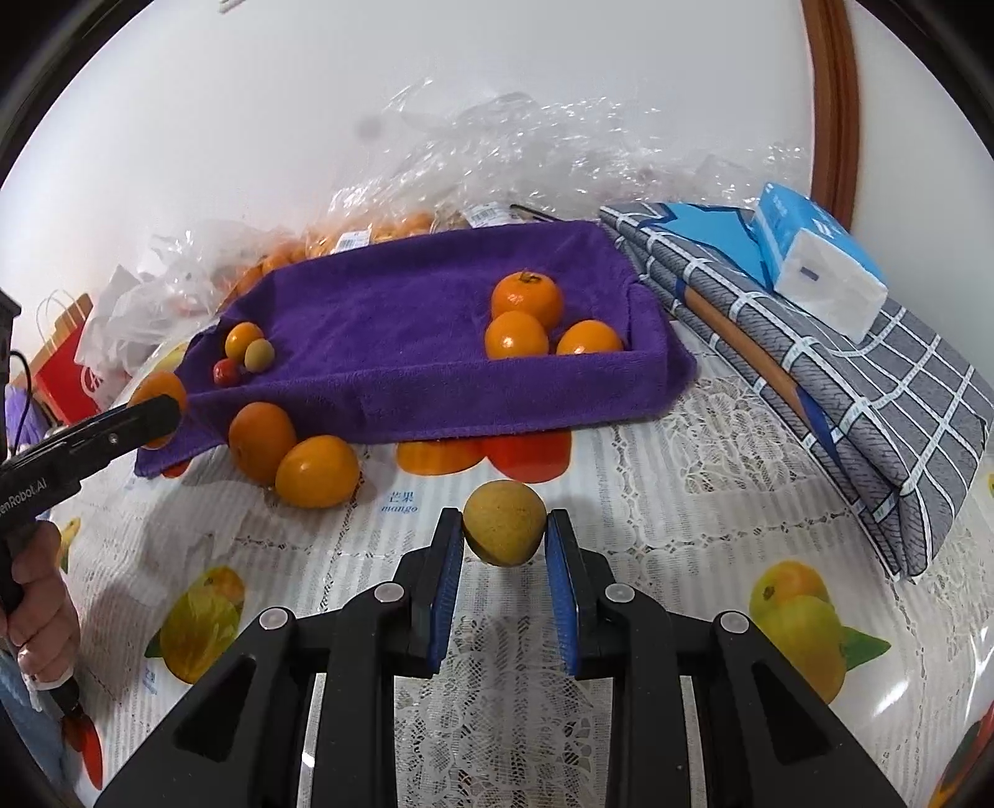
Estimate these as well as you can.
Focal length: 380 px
Question: To stretch a string straight from the camera to one object, which needs the longer string, the small yellow-brown fruit near x=505, y=523 or the blue tissue pack?
Answer: the blue tissue pack

Question: If a function returns true when its first argument is farther from the camera, does `check(the blue tissue pack, the small yellow-brown fruit near x=505, y=523)` return true?
Answer: yes

Question: Dragging the blue tissue pack to the right in the image: away from the centre or toward the centre?
Answer: away from the centre

Question: If a vertical line swept across the image from right to left, which would it hit last: the blue tissue pack or the small yellow-brown fruit near x=505, y=523?
Answer: the small yellow-brown fruit

